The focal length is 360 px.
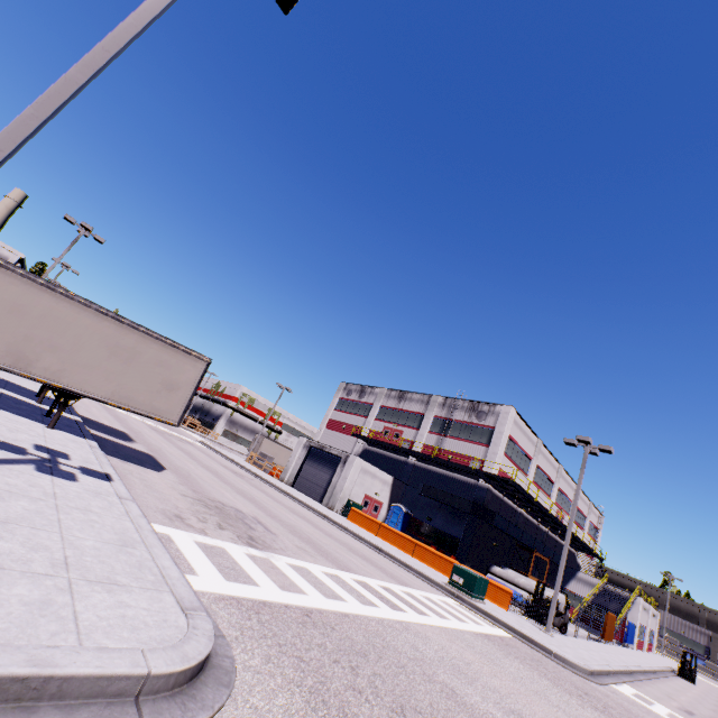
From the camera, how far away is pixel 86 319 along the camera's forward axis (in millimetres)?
11500

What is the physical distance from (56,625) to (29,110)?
5708 mm

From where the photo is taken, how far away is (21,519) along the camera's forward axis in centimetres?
486

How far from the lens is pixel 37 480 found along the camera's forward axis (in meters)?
6.49

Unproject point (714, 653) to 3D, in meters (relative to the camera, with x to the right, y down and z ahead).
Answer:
(60.15, 49.89, 60.81)

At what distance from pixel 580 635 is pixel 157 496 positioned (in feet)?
103

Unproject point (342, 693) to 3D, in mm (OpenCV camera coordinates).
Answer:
(-221, 4551, 4879)

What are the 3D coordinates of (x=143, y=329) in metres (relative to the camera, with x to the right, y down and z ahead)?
(-7.56, -1.04, 12.56)

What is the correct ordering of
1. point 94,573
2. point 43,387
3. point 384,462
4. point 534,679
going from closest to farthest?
point 94,573 < point 534,679 < point 43,387 < point 384,462

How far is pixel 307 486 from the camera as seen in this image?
111ft

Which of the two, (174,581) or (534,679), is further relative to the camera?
(534,679)

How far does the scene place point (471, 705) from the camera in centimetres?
642

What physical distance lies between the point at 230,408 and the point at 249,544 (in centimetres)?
6100

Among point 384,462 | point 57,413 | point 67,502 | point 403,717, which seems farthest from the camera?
point 384,462

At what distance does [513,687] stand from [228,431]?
66202 mm

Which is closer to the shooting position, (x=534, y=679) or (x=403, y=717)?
(x=403, y=717)

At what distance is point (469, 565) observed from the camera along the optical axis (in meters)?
29.3

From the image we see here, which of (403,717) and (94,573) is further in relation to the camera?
(403,717)

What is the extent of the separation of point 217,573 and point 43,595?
12.3 ft

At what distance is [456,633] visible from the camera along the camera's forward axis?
35.5 ft

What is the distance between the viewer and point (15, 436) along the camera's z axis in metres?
8.52

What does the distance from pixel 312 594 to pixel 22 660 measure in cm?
654

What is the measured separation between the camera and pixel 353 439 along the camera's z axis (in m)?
44.3
